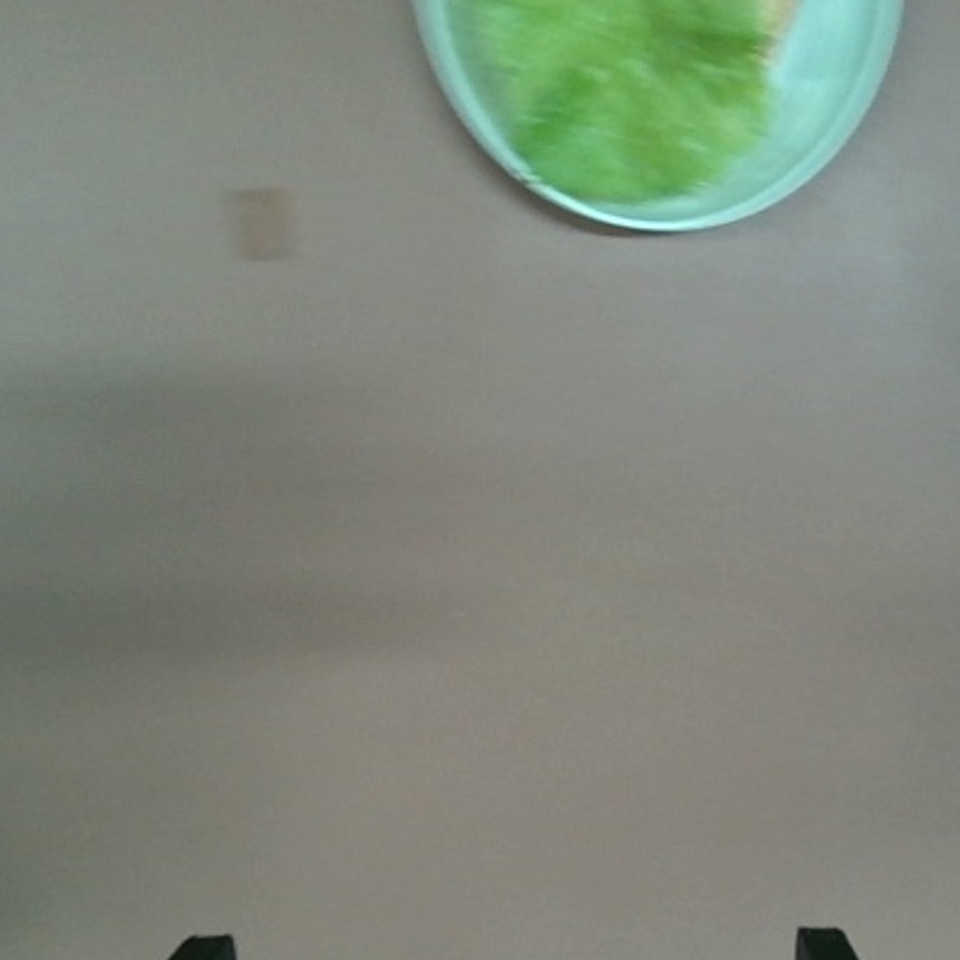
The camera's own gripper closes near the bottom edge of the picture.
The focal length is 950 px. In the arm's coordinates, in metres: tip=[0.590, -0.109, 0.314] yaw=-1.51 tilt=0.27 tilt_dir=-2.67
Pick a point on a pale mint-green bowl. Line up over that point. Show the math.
Pale mint-green bowl: pixel (834, 49)
Spot straight below the gripper: (487, 510)
Offset right in the image ≈ 0.161 m
Offset up in the image ≈ 0.202 m
Image right, in the arm's axes = (cos(yaw), sin(yaw)) = (cos(-1.51), sin(-1.51)) = (0.061, -0.998)
Image up, in the arm's axes = (-sin(yaw), cos(yaw)) = (0.998, 0.061)
Move = offset right × image right + offset up × image up = 0.161 × (0.061, -0.998) + 0.202 × (0.998, 0.061) = (0.211, -0.148) m
New position = tip + move = (0.590, -0.109) + (0.211, -0.148) = (0.801, -0.257) m
Distance to move = √(0.211² + (-0.148)²) = 0.258 m
Already lined up (within 0.02 m)? 0.258 ≥ 0.02, so no
